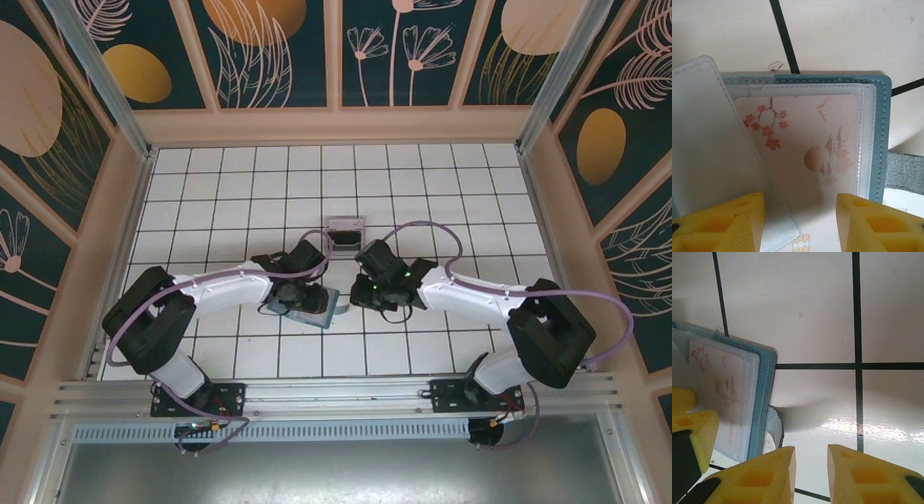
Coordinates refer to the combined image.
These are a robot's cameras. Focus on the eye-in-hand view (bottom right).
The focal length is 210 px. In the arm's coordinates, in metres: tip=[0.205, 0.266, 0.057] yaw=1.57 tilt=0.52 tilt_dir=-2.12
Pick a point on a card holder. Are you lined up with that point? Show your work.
Card holder: at (766, 399)
Spot straight below the gripper: (842, 420)
Gap right in the picture ~ -0.054 m
Gap up in the picture ~ 0.010 m
Picture right, in the arm's axes = (cos(yaw), sin(yaw)) = (cos(1.57), sin(1.57)) = (0.001, 1.000)
Picture up, in the arm's axes = (-sin(yaw), cos(yaw)) = (-1.000, 0.001)
Move = gap right * picture right + gap up * picture up = -0.054 * (0.001, 1.000) + 0.010 * (-1.000, 0.001) = (-0.010, -0.054) m
Target = tip + move = (0.205, 0.266) + (-0.010, -0.054) = (0.195, 0.212) m
Distance to move = sqrt((-0.010)**2 + (-0.054)**2) = 0.055 m
Lined up (within 0.02 m)? 0.055 >= 0.02, so no
